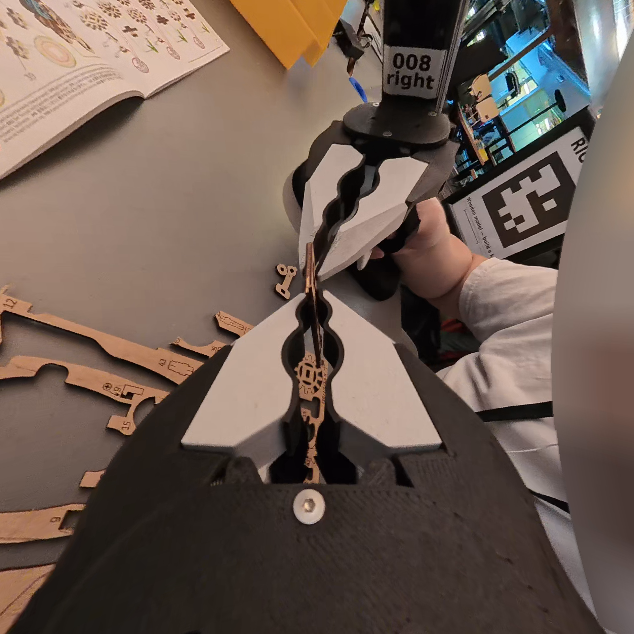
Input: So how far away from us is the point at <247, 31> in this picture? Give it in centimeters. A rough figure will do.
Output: Around 31 centimeters.
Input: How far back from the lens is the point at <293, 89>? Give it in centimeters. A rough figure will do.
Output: Maybe 35 centimeters.
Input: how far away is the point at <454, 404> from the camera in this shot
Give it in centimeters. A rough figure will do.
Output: Depth: 7 centimeters.
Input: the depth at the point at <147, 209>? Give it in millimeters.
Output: Approximately 162 millimeters.
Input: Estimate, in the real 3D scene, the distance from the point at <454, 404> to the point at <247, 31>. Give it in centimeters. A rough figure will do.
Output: My estimate is 44 centimeters.
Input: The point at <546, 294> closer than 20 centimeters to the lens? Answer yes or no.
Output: no
